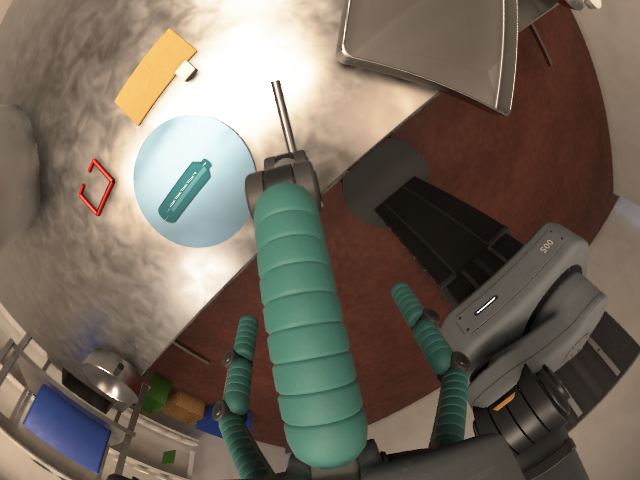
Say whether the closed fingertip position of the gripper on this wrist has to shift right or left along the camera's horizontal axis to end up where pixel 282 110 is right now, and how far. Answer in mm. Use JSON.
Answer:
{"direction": "left", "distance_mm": 58}

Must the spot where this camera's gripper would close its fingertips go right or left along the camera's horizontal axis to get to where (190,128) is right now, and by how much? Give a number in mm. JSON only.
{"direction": "left", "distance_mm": 222}

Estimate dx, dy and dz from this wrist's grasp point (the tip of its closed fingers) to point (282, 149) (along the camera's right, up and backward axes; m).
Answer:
(-0.063, 0.181, -0.240)

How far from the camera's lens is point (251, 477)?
0.222 ft

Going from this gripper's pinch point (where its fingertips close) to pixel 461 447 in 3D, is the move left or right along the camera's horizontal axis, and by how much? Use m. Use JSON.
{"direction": "right", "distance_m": 0.031}

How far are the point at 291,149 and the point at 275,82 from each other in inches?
4.74

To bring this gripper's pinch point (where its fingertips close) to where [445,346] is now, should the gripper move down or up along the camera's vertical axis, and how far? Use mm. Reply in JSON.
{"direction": "down", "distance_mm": 43}

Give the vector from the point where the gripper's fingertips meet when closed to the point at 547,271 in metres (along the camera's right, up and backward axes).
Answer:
(0.310, -0.021, -0.058)

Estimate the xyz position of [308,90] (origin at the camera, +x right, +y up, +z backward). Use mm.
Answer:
(-20, 256, -373)

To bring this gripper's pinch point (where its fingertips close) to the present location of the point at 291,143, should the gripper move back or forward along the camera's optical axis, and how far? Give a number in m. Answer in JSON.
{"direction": "forward", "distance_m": 0.222}

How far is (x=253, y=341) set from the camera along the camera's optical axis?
16.6cm

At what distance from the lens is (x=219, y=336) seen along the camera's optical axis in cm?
174.1

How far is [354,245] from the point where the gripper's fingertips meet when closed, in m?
1.347

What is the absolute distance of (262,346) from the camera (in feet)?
5.991

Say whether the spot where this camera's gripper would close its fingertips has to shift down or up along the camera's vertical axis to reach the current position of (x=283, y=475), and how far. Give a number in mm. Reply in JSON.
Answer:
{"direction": "down", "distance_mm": 40}

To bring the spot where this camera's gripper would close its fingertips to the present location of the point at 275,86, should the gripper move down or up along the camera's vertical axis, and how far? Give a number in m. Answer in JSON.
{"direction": "up", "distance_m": 0.273}

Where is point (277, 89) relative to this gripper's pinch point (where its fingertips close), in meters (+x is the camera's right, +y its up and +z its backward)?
(-0.066, 0.268, -0.177)

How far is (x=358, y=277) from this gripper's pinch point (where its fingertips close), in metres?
1.480
